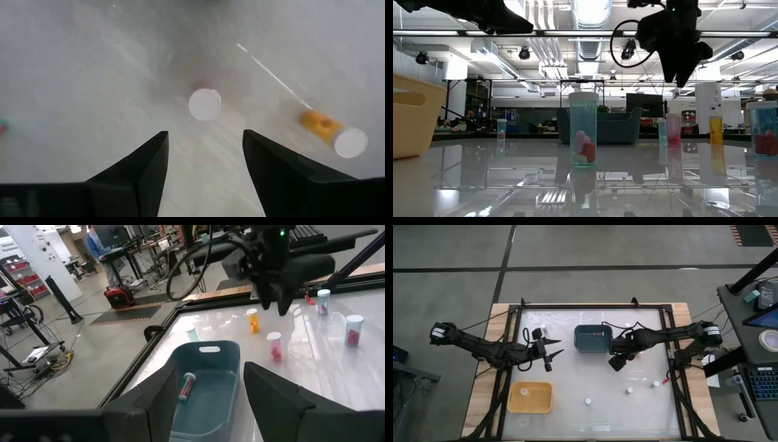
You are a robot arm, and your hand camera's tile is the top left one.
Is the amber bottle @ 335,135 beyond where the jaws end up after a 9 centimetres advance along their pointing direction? No.
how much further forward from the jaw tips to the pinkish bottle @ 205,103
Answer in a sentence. Counting only the direction the gripper points, the pinkish bottle @ 205,103 is ahead of the jaw tips by 5.2 centimetres.
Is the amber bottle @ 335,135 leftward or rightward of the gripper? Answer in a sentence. In this image, the amber bottle @ 335,135 sits on the gripper's right.
